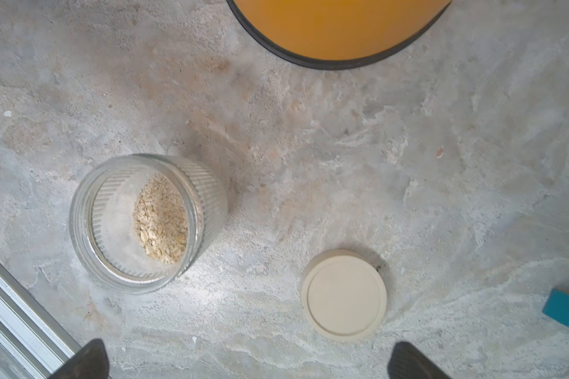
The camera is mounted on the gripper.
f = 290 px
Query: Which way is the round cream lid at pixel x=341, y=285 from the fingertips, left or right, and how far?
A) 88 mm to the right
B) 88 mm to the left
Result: A) 88 mm to the right
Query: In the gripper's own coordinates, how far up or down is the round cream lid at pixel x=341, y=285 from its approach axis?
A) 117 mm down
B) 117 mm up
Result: A) 117 mm down
